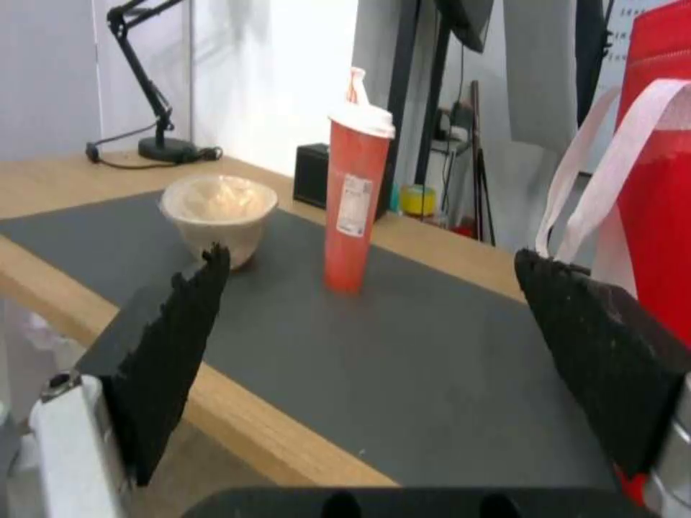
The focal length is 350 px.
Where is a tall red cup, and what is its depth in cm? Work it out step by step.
Pixel: (363, 130)
Edge pixels: (327, 196), (378, 198)
Span in the image = sqrt((378 - 327)^2 + (198 - 196)^2) = 51 px
Real span ≈ 6.8 cm
Distance = focal length * real span / span in the image = 350 * 6.8 / 51 = 46.7 cm
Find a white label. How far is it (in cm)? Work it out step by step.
Pixel: (353, 209)
Edge pixels: (340, 203), (369, 208)
Span in the image = sqrt((369 - 340)^2 + (208 - 203)^2) = 29 px
Real span ≈ 3.7 cm
Distance = focal length * real span / span in the image = 350 * 3.7 / 29 = 44.7 cm
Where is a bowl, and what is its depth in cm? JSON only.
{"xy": [224, 209], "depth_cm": 60.1}
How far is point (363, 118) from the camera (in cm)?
43.0
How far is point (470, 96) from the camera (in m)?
2.533
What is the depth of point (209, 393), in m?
0.323
